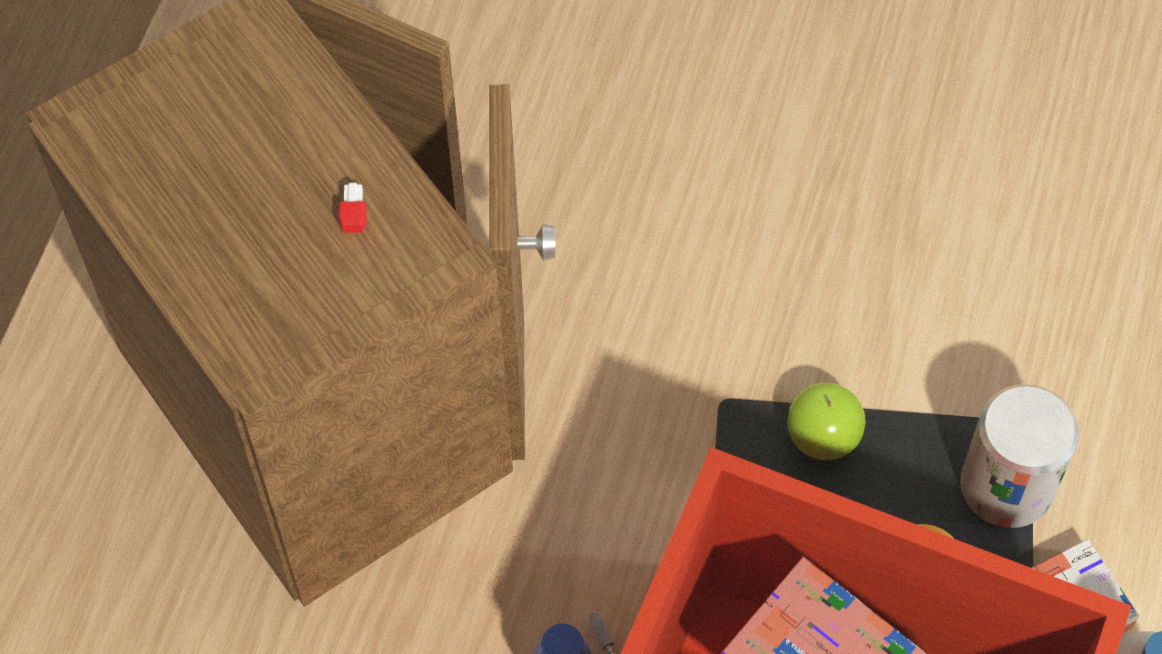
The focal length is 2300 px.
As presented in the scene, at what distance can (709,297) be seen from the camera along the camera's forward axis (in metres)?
1.891

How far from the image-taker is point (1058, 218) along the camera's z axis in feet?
6.311

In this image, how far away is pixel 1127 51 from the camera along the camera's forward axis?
78.81 inches

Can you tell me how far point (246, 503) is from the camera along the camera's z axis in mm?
1689

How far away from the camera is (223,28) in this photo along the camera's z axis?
160.9 cm

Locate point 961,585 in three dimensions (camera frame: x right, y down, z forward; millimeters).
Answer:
(261, 177, 1577)

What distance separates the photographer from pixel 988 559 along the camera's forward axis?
1.544 m

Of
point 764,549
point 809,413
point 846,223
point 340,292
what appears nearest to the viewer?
point 340,292

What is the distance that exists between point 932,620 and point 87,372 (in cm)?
70.7

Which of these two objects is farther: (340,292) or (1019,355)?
(1019,355)

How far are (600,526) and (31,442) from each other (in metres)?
0.459

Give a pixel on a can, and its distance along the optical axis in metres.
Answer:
[1019,455], 1.700 metres

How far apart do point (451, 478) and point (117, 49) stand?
120.5 cm

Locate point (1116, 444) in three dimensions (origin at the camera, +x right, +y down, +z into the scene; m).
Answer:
(0.425, 0.093, 1.826)

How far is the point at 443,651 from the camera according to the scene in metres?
1.750

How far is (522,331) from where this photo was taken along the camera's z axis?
1.817m

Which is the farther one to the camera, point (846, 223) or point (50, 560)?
point (846, 223)

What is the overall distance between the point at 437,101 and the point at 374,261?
0.179 meters
